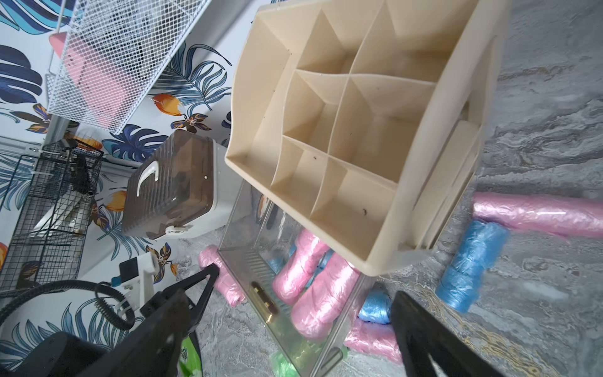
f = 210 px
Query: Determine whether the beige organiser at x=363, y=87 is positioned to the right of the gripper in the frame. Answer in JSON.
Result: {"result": true}
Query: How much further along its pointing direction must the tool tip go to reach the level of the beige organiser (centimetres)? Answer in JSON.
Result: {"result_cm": 9.0}
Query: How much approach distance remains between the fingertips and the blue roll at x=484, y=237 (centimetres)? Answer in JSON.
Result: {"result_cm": 14.5}
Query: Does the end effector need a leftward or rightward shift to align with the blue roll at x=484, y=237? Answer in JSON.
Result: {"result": "right"}
